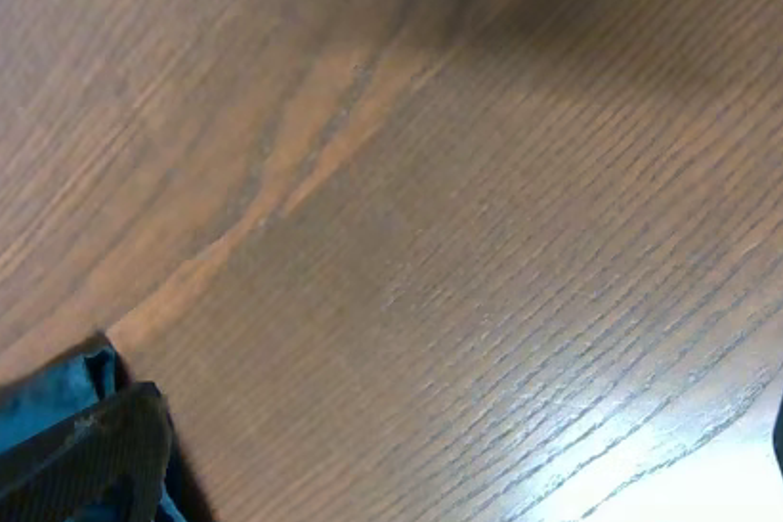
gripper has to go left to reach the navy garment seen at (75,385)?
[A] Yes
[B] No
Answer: [A]
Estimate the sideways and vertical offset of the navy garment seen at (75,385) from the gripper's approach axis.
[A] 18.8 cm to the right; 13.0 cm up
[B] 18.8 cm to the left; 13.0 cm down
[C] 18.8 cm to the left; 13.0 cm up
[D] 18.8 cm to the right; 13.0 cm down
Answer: [B]
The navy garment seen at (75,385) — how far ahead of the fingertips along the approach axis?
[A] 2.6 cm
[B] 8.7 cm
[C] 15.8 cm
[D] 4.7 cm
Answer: [C]
